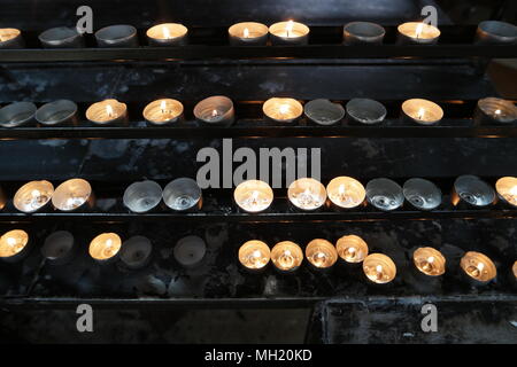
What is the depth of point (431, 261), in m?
0.47
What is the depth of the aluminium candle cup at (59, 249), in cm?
49.3
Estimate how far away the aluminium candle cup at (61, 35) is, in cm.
39.7
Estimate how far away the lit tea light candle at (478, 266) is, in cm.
46.9
